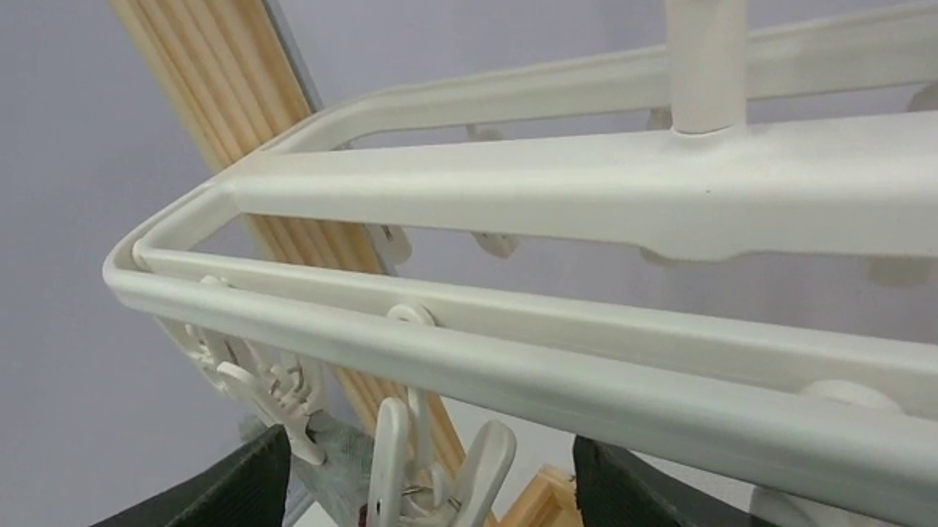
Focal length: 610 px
Straight-line distance, gripper fingertips to the white clip at (432, 507)? Use a full sentence.
=> From the end effector fingertips to the white clip at (432, 507) it is 1.7 cm.
